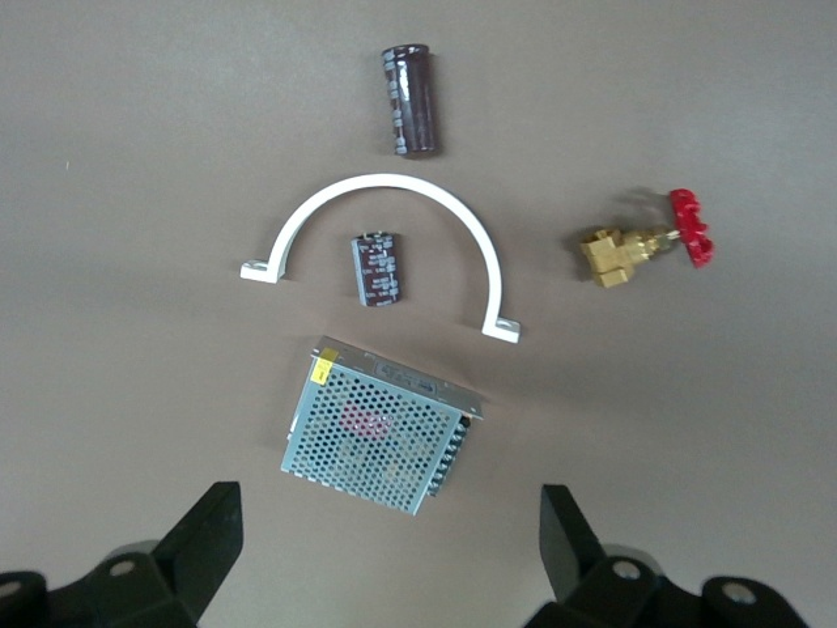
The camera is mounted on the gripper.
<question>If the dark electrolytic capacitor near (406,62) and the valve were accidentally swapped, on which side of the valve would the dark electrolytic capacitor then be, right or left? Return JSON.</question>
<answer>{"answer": "right"}</answer>
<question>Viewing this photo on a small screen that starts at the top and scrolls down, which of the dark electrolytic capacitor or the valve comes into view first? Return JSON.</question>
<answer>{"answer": "the dark electrolytic capacitor"}</answer>
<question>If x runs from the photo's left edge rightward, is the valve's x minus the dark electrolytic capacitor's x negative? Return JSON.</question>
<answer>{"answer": "no"}</answer>
